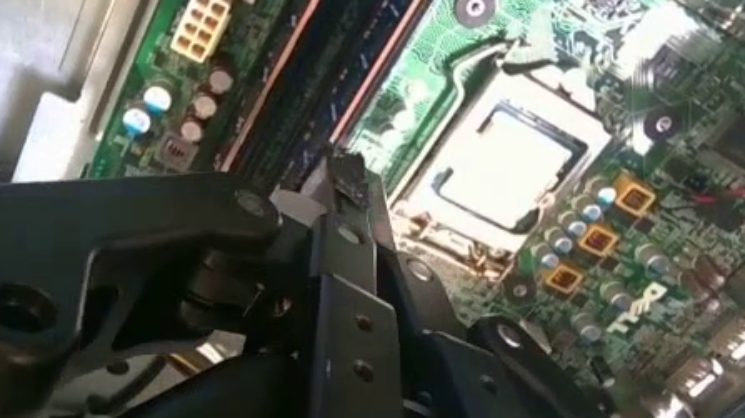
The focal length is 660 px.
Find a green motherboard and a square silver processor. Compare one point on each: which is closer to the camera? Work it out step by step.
Green motherboard: pixel (647, 268), depth ≈ 23.8 cm
Square silver processor: pixel (525, 140), depth ≈ 20.7 cm
Comparison: 20.7 < 23.8
Closer: square silver processor
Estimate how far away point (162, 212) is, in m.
0.097
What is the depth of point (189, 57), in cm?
18.3
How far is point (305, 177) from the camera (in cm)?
19.3
